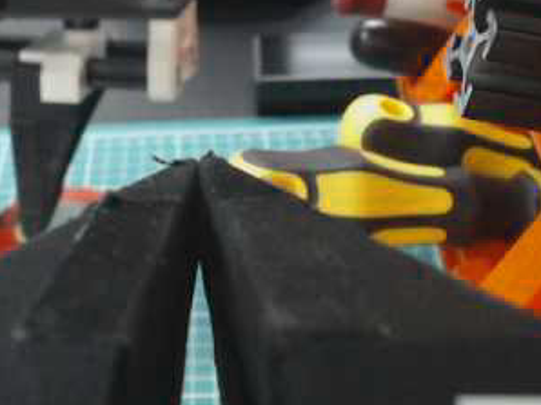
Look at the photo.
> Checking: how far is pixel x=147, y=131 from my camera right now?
The camera is 22.7in from pixel x=147, y=131.
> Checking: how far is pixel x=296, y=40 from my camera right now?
The camera is 24.7in from pixel x=296, y=40.
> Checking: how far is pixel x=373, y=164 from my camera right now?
The camera is 13.8in from pixel x=373, y=164.
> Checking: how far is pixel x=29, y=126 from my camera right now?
The camera is 14.8in from pixel x=29, y=126.
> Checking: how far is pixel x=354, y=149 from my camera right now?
The camera is 13.9in from pixel x=354, y=149.
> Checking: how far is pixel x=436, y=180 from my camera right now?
The camera is 14.1in from pixel x=436, y=180.
